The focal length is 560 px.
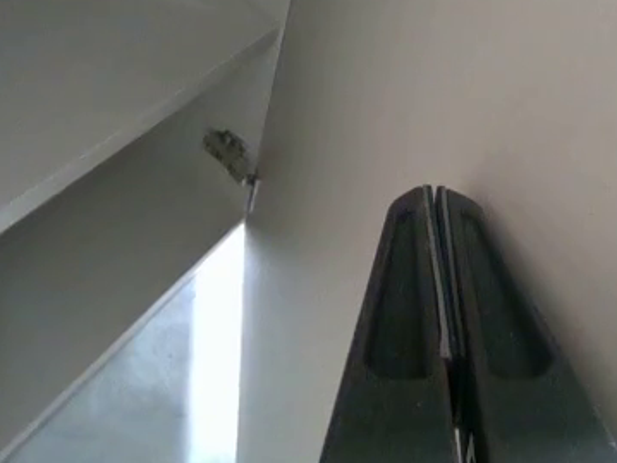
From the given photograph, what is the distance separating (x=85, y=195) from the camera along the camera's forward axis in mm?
662

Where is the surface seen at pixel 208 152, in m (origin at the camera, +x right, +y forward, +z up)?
(-0.104, 0.626, 0.085)

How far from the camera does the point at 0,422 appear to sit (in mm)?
536

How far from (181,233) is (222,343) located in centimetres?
17.0

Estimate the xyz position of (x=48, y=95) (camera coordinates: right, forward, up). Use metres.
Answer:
(-0.163, 0.386, 0.087)

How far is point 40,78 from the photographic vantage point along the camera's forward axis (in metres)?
0.390

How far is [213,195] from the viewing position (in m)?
0.688

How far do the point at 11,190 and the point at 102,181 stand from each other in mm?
338

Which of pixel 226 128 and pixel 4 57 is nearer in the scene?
pixel 4 57

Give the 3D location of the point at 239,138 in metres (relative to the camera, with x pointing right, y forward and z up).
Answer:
(-0.067, 0.588, 0.094)

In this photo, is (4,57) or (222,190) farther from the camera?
(222,190)

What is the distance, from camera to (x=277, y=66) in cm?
50.2

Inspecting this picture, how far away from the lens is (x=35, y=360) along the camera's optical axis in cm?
56.9

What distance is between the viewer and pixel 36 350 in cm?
57.3

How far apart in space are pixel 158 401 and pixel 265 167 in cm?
34.1

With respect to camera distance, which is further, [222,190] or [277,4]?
[222,190]

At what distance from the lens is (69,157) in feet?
1.205

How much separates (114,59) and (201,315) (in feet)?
1.356

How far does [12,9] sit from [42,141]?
11.4 cm

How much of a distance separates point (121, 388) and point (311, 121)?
0.480 m

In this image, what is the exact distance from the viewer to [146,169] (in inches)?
27.34
